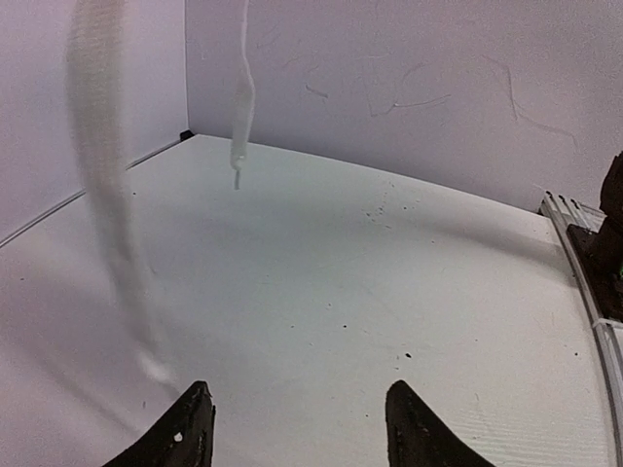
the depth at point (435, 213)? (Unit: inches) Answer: ~17.3 inches
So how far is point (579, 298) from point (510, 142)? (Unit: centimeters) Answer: ~28.0 centimeters
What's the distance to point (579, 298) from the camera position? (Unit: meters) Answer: ~0.298 meters
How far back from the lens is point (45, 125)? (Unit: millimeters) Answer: ~390 millimeters
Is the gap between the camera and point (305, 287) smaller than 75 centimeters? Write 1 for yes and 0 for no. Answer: 1
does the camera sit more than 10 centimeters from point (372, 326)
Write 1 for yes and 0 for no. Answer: 1
